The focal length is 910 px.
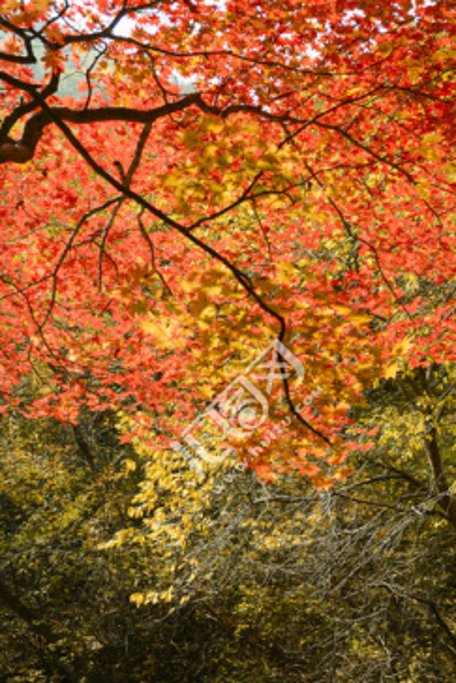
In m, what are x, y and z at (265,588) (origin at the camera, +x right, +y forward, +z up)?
(0.45, 10.55, -2.94)

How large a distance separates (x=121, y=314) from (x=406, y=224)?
2834 mm

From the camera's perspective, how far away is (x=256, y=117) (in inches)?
239

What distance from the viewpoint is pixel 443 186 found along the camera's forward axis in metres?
8.01

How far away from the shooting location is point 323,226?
8668 millimetres

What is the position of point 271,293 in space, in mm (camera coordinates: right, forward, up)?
(306, 6393, 321)

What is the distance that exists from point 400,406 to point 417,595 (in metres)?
2.29

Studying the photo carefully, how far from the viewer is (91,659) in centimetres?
1325

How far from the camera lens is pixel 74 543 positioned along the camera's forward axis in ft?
45.1

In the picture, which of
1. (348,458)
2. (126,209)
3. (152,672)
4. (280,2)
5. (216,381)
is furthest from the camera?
(152,672)

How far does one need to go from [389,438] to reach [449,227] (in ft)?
7.67

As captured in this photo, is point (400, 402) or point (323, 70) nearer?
point (323, 70)

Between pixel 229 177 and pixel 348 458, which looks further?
pixel 348 458

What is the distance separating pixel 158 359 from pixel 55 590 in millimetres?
6510

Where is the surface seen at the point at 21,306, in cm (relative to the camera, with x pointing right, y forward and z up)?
(-226, 1006, 36)

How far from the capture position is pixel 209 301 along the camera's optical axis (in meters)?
6.50

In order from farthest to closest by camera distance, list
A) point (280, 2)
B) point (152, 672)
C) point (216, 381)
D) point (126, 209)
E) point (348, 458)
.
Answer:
point (152, 672) > point (348, 458) > point (126, 209) > point (216, 381) > point (280, 2)

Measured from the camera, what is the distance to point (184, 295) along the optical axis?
6936 mm

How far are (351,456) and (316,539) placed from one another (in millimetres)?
1392

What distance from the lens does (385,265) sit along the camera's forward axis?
29.0 ft

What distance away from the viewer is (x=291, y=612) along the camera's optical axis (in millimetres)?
11387

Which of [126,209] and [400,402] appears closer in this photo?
[126,209]

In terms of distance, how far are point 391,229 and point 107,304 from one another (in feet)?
9.22
